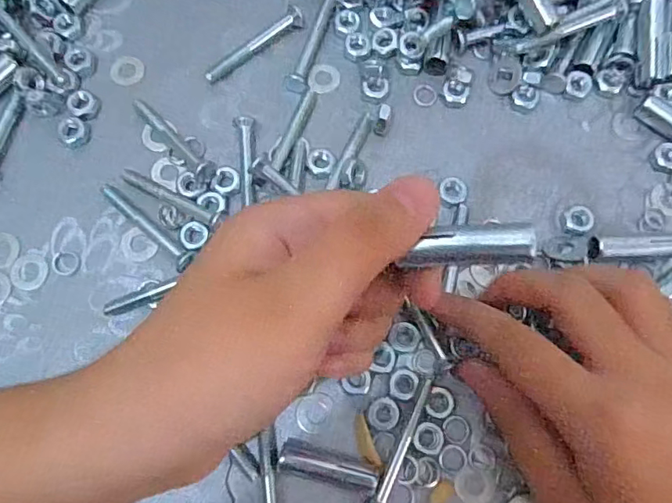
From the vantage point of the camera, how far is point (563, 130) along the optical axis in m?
0.264

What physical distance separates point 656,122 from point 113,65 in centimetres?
26.6

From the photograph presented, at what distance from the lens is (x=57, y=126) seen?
0.822 feet

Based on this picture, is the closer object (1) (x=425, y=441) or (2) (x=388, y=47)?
(1) (x=425, y=441)

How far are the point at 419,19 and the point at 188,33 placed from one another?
0.117m

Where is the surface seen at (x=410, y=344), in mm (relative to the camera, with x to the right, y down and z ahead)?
(31, 39, 228)

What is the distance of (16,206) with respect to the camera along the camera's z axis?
0.242 metres

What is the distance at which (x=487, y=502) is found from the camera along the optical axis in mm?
213

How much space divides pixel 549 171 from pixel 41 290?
0.779 feet

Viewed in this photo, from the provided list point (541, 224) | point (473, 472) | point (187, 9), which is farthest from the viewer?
point (187, 9)

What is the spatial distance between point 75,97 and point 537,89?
0.222m

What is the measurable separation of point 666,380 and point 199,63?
0.243 metres

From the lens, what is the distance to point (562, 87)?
0.266 meters

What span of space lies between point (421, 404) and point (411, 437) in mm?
14

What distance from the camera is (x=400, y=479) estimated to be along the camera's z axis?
21.1cm

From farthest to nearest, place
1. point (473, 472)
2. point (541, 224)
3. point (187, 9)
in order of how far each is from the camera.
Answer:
point (187, 9)
point (541, 224)
point (473, 472)

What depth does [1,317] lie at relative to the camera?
0.745ft

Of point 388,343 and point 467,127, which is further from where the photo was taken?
point 467,127

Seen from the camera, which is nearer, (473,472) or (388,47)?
(473,472)

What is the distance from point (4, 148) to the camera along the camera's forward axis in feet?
0.817

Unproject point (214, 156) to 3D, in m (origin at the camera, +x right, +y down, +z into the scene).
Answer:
(-0.057, -0.044, 0.252)

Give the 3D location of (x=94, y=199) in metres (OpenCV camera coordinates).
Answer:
(-0.109, -0.024, 0.242)

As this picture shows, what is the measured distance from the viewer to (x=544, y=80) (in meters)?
0.266
